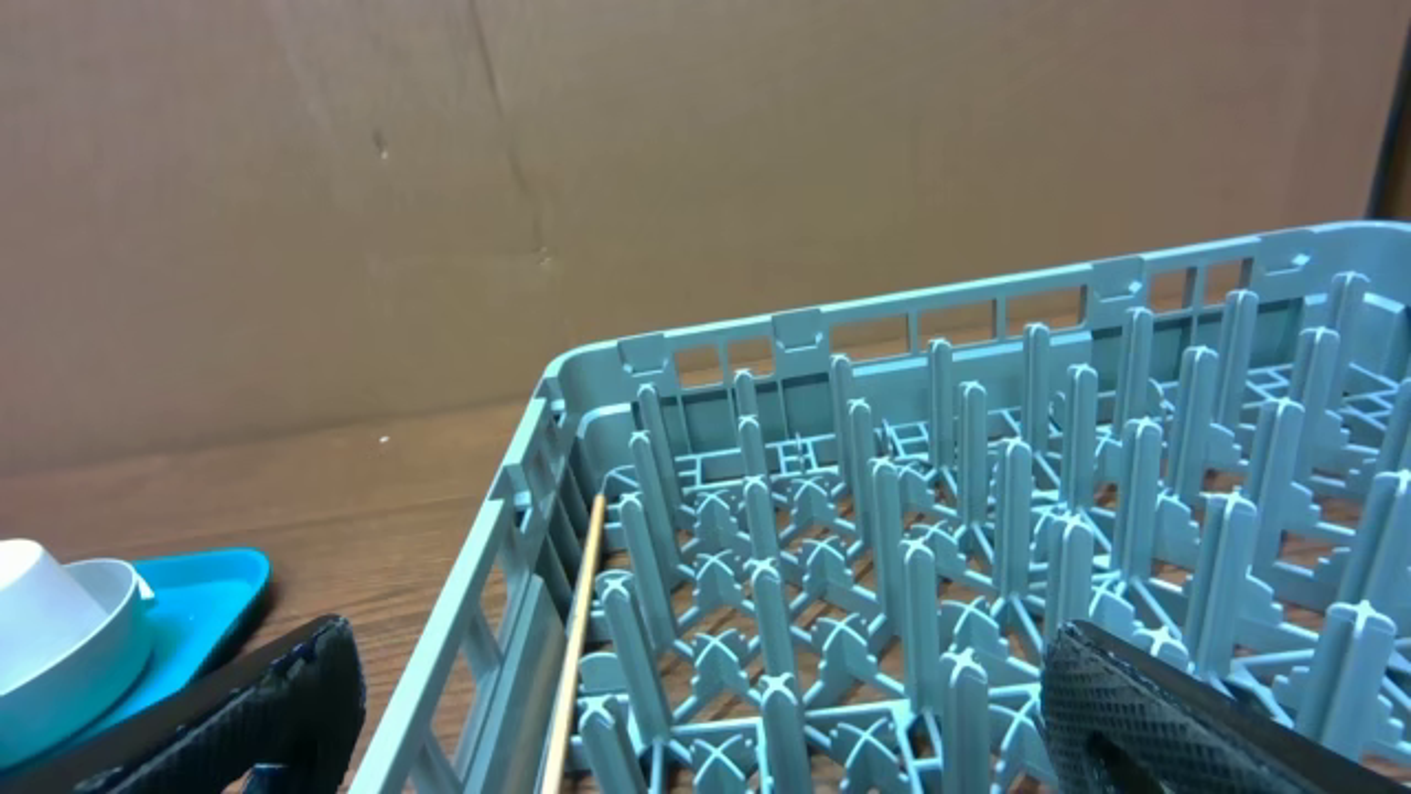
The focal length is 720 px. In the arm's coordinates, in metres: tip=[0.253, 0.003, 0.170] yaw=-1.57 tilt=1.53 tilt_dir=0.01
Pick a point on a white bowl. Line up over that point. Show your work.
White bowl: pixel (115, 645)
Going straight down, the gripper lands: below the image
Offset right in the image ≈ -0.336 m
Offset up in the image ≈ 0.196 m
Image right, in the arm's axes = (cos(yaw), sin(yaw)) = (cos(-1.57), sin(-1.57)) = (0.001, -1.000)
Image up, in the arm's axes = (-sin(yaw), cos(yaw)) = (1.000, 0.001)
Move = offset right · image right + offset up · image up = -0.336 · (0.001, -1.000) + 0.196 · (1.000, 0.001) = (0.196, 0.336) m
Goal = tip + move = (0.253, 0.003) + (0.196, 0.336) = (0.449, 0.339) m
Length of the move = √(0.196² + 0.336²) = 0.389 m
Lined up already (within 0.02 m)? 0.389 ≥ 0.02, so no
